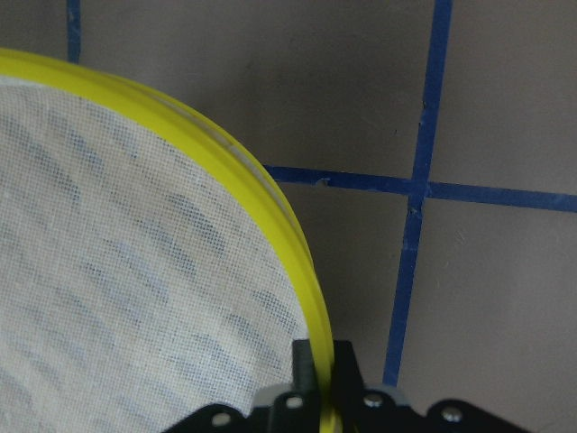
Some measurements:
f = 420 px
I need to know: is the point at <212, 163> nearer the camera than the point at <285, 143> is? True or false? True
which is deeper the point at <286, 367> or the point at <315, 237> The point at <315, 237>
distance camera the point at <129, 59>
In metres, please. 0.279 m
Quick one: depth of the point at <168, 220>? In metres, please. 0.154 m
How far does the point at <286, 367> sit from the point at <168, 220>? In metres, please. 0.070 m
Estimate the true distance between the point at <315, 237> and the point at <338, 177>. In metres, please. 0.043 m
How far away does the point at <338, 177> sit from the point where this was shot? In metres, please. 0.267 m
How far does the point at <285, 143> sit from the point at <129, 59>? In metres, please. 0.119 m
